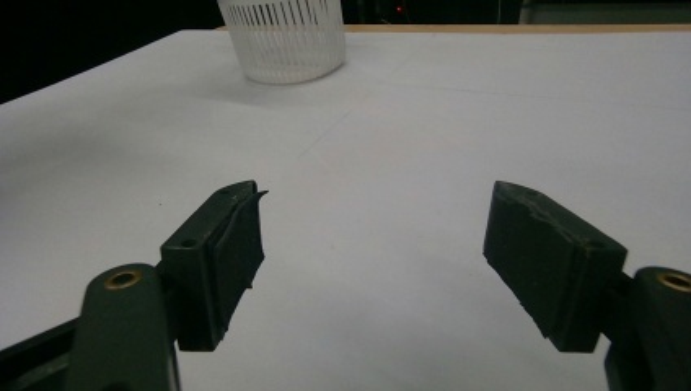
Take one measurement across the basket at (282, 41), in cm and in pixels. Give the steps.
Physical span ≈ 11.6 cm
Edge pixels: (233, 42), (344, 42)
Apparent span = 344 - 233 = 111 px
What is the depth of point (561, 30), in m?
0.41
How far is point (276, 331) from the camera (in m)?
0.16
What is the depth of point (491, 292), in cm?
15.7
